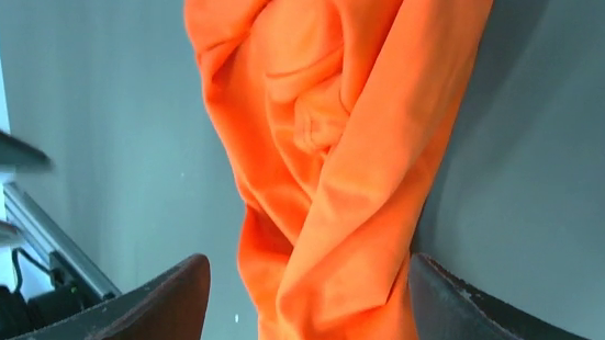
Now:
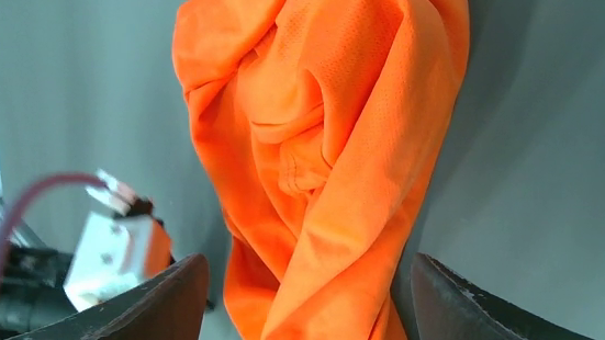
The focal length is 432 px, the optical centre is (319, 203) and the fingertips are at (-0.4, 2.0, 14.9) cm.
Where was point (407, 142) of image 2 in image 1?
[432, 75]
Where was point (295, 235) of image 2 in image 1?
[311, 196]
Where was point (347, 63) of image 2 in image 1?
out of view
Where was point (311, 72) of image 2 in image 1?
out of view
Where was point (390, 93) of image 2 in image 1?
[414, 19]
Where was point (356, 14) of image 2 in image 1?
out of view
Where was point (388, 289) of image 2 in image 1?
[407, 246]
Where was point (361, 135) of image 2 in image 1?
[383, 70]
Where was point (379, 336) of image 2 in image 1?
[399, 294]
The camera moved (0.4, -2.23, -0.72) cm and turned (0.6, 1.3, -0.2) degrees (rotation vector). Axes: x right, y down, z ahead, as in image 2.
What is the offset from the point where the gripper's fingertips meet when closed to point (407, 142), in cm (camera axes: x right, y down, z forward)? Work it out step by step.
In image 1: (432, 75)
Lens distortion: small
Corrected for the turn = (432, 75) rotated by (-0.6, -1.3, 0.2) degrees = (422, 81)
Disparity in y = 81 - 142 = -61 px
Pixels from centre = 81 - 203 = -122 px
Depth = (focal length * move down - pixels from centre * move ahead) / disparity = (432 * (-2.23) - (-122) * (-0.72)) / (-61) = (-963.36 - 87.84) / (-61) = -1051.2 / (-61) = 17.2 cm
Right of the camera = (x - centre x) * depth / focal length = (407 - 319) * 17.2 / 432 = 3.5 cm
Down from the camera = (y - centre y) * depth / focal length = (142 - 203) * 17.2 / 432 = -2.4 cm
From the fingertips = (right, down, depth) - fingertips = (3.5, -2.4, 17.2) - (-0.4, 2.0, 14.9) = (3.9, -4.4, 2.3) cm
Would closing now pinch that exact spot? no
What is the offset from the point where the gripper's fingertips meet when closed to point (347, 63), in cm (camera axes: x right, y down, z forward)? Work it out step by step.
In image 1: out of view, so can't triangulate
Depth ~ 15.5 cm
Right of the camera = (x - centre x) * depth / focal length = (347 - 319) * 15.5 / 432 = 1.0 cm
Down from the camera = (y - centre y) * depth / focal length = (63 - 203) * 15.5 / 432 = -5.0 cm
From the fingertips = (right, down, depth) - fingertips = (1.0, -5.0, 15.5) - (-0.4, 2.0, 14.9) = (1.4, -7.0, 0.6) cm
Would closing now pinch that exact spot? no
